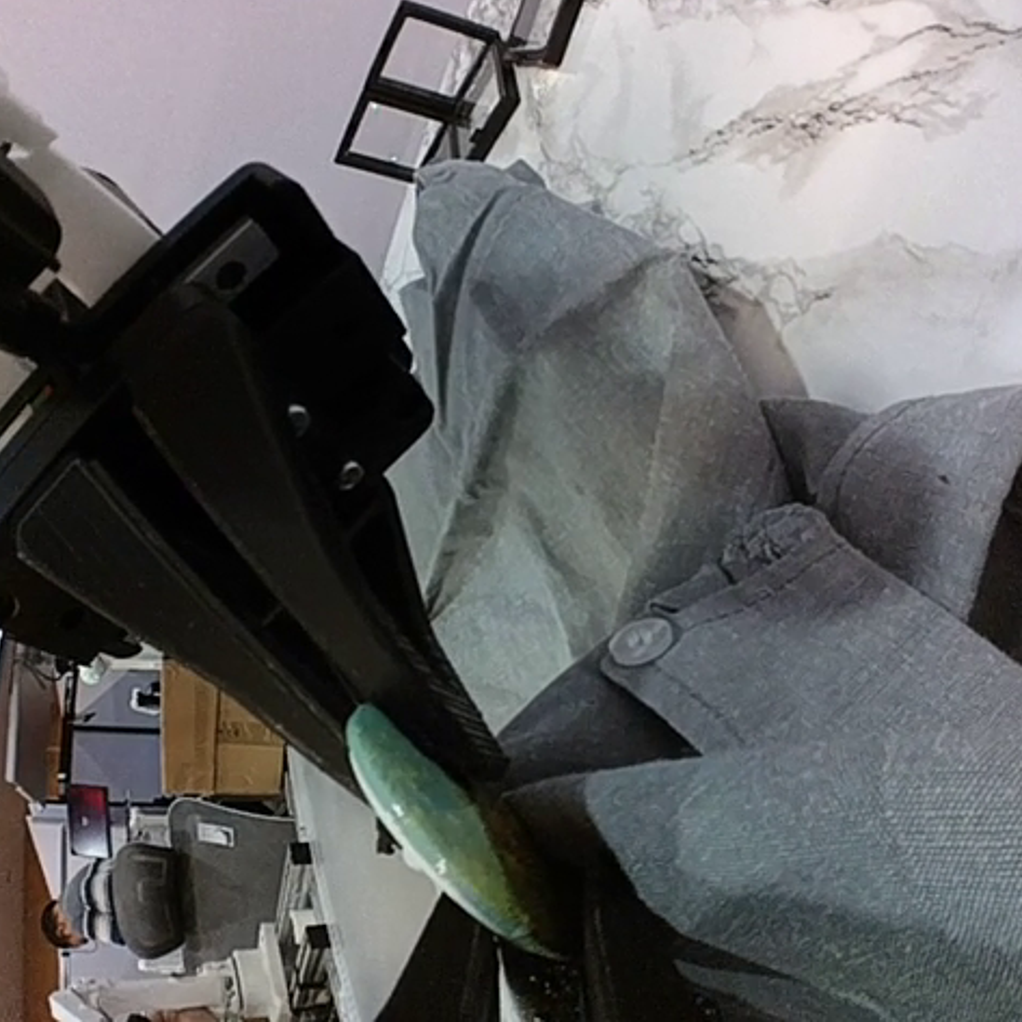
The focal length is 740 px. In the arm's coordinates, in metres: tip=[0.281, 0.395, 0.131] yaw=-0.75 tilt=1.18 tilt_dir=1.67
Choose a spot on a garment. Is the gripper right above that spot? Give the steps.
Garment: pixel (843, 774)
Going straight down, the gripper lands at: (946, 773)
Error right in the picture ~ 0.027 m, ignoring height (the point only appears left of the landing spot because of the viewpoint)
Error up in the picture ~ 0.013 m
Picture right, in the arm's axes = (cos(yaw), sin(yaw)) = (cos(-0.75), sin(-0.75)) = (0.732, -0.682)
Picture up, in the arm's axes = (-sin(yaw), cos(yaw)) = (0.682, 0.732)
Move = error right * picture right + error up * picture up = 0.027 * (0.732, -0.682) + 0.013 * (0.682, 0.732) = (0.029, -0.009) m
Goal = tip + move = (0.281, 0.395) + (0.029, -0.009) = (0.310, 0.386) m
Distance to move = sqrt(0.029**2 + (-0.009)**2) = 0.030 m
Lined up (within 0.02 m)? 0.030 >= 0.02, so no
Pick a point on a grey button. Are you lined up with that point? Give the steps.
Grey button: pixel (642, 642)
Going straight down, the gripper lands at: (946, 773)
Error right in the picture ~ -0.018 m
Error up in the picture ~ 0.034 m
Picture right, in the arm's axes = (cos(yaw), sin(yaw)) = (cos(-0.75), sin(-0.75)) = (0.732, -0.682)
Picture up, in the arm's axes = (-sin(yaw), cos(yaw)) = (0.682, 0.732)
Move = error right * picture right + error up * picture up = -0.018 * (0.732, -0.682) + 0.034 * (0.682, 0.732) = (0.010, 0.037) m
Goal = tip + move = (0.281, 0.395) + (0.010, 0.037) = (0.291, 0.432) m
Distance to move = sqrt(0.010**2 + 0.037**2) = 0.038 m
Lined up (within 0.02 m)? 0.038 >= 0.02, so no
